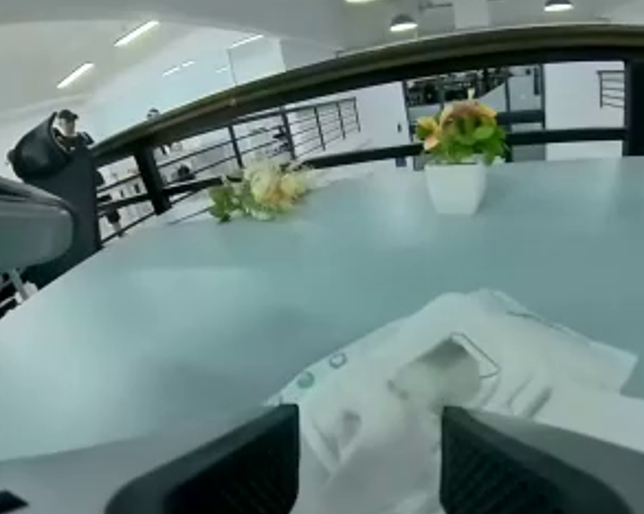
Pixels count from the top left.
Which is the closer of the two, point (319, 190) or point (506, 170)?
point (506, 170)
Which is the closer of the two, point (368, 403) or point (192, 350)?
point (368, 403)
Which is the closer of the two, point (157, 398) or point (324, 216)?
point (157, 398)
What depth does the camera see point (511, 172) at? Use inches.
about 19.5 inches
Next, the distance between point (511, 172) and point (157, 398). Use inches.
about 22.6 inches
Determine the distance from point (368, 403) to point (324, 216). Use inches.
about 15.5 inches
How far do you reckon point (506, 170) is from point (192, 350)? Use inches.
about 21.5 inches
